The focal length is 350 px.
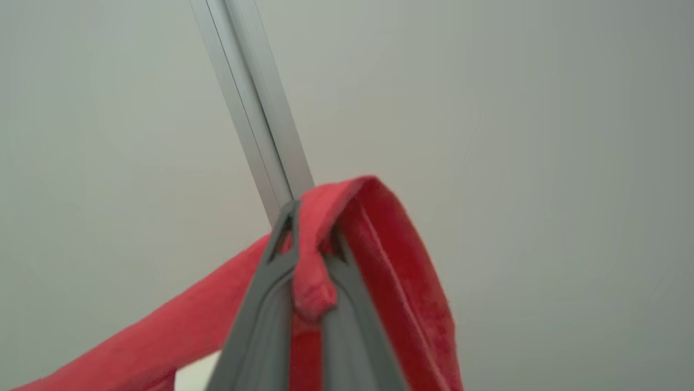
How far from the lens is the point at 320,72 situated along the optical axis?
38.4 cm

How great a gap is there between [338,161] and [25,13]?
0.442 meters

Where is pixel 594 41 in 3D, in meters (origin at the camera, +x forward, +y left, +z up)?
(0.356, -0.243, 0.152)

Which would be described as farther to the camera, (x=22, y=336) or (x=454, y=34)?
(x=22, y=336)

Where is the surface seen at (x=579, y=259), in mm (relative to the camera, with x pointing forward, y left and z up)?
(410, -258, -71)

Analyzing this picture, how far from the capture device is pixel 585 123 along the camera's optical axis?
1.231 feet

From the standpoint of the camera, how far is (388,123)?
391mm

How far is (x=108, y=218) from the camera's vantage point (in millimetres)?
444

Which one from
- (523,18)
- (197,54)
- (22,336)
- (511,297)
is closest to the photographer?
(523,18)

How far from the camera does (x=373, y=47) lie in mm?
373

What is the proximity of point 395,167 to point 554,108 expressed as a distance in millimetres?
171

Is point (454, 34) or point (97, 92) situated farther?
point (97, 92)

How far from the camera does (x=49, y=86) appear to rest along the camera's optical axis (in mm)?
406

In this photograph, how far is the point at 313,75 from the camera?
38.5cm

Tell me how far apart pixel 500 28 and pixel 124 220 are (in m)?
0.507

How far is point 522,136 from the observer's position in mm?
384

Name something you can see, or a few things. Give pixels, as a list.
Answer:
- garment (143, 358)

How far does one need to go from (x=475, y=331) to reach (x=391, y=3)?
390 millimetres
